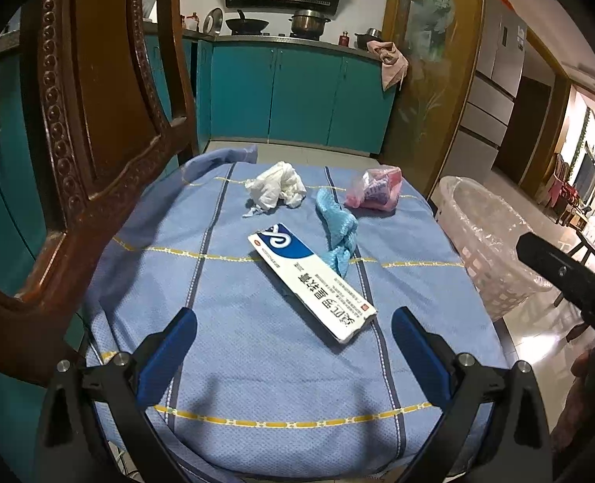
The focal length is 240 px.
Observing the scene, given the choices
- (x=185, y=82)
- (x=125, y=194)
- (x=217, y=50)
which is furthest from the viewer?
(x=217, y=50)

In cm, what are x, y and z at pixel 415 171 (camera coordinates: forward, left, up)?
(121.5, -68.1, 40.4)

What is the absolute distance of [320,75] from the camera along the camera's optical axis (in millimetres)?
1280

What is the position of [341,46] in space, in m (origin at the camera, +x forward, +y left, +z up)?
(1.127, -0.286, 1.241)

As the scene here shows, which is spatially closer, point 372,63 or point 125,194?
point 125,194

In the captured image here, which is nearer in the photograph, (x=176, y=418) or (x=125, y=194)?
(x=176, y=418)

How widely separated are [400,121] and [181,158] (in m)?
1.509

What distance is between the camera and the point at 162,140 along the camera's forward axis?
24.0 cm

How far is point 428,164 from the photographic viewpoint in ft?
3.565

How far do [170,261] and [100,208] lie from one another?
0.097m

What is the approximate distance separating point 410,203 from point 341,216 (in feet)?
0.621

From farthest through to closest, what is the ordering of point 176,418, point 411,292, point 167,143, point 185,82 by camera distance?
point 185,82, point 167,143, point 411,292, point 176,418

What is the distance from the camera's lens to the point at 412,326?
0.089 meters

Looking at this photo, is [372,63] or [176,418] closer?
[176,418]

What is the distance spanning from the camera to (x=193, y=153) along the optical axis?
0.349 meters

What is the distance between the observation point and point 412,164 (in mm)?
1244

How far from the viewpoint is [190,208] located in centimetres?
29.1

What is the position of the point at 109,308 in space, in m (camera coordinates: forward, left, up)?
(0.159, 0.168, -0.059)

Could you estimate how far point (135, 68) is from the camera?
0.159 metres

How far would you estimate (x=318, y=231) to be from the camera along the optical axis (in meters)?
0.284

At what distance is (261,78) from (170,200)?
1401mm

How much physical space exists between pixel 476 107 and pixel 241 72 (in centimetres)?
168.8

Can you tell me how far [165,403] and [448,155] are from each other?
1.296 meters
